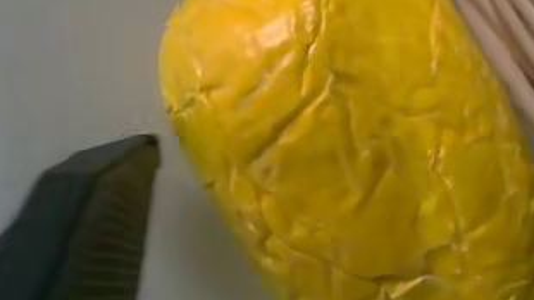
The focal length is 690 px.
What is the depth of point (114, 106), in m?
0.103
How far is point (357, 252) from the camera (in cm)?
8.7
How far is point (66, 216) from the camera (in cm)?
7.3
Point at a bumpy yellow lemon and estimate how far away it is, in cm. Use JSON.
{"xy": [345, 121], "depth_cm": 8.5}
